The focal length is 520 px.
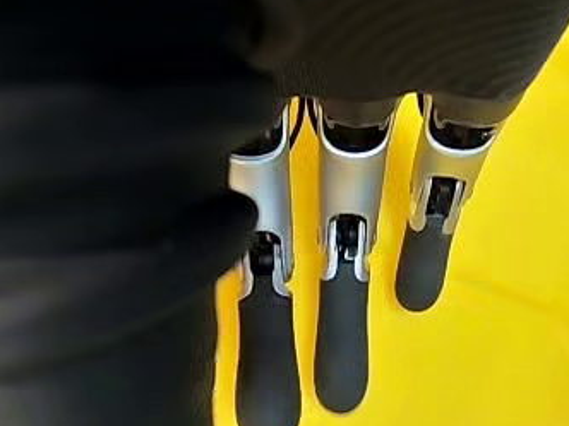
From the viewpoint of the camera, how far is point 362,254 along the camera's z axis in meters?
0.148

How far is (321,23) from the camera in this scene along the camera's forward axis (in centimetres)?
7.3

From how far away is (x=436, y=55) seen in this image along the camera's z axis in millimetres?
75

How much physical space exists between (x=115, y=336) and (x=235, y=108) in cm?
2.8

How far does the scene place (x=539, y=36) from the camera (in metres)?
0.074

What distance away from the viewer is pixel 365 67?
8.0 centimetres

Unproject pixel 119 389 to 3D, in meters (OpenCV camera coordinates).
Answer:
(-0.018, 0.020, 0.057)

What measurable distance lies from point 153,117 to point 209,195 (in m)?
0.012

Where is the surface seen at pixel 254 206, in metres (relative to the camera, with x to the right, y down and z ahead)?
(-0.004, -0.001, 0.072)

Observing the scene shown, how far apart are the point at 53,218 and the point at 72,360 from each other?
0.61 inches

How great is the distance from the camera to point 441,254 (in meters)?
0.151

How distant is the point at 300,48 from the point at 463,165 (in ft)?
0.216

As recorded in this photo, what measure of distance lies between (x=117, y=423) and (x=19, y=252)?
0.072ft

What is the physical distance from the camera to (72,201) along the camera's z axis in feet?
0.166

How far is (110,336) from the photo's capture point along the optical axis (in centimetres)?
5.5

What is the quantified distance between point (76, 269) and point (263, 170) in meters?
0.075

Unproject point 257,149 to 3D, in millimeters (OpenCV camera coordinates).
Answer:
(-6, -14, 120)

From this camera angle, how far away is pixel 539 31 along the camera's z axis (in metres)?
0.072
